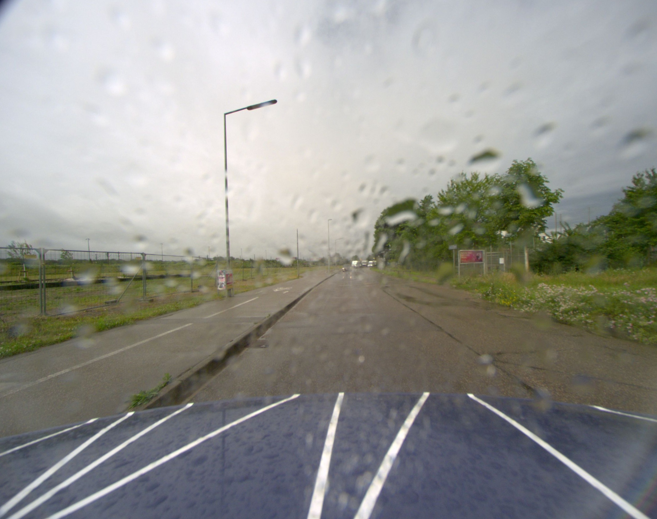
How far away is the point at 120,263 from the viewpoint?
9551 millimetres

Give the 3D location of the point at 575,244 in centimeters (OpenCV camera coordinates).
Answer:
(1402, -87, 1355)

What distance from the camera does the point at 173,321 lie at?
7.52 metres

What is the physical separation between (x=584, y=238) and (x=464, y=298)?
936cm

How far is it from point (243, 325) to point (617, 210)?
41.6 meters

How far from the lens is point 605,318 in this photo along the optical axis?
511 centimetres

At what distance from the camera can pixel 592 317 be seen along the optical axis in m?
5.42

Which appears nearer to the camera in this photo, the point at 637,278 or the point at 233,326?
the point at 233,326

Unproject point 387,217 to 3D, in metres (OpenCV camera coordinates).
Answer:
(12.68, -8.96, 52.96)

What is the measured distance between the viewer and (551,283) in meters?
10.9

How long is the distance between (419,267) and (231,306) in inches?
1111

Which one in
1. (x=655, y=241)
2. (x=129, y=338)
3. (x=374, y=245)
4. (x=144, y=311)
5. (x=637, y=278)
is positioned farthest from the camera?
(x=374, y=245)

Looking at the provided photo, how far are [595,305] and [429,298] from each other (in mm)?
5582

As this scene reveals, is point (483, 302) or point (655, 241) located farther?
point (655, 241)

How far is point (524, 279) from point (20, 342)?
55.2 feet

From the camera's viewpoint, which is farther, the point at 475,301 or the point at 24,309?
the point at 24,309

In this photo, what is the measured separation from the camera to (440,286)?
1494 cm

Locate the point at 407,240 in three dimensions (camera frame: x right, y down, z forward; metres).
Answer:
(12.62, -2.94, 39.40)

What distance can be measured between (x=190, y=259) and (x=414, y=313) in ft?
39.4

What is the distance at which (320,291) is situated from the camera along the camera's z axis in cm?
1498

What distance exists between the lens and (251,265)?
2784 centimetres

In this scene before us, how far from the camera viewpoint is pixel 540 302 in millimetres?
6574

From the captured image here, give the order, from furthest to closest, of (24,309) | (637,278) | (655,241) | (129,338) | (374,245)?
(374,245) > (655,241) > (24,309) > (637,278) > (129,338)
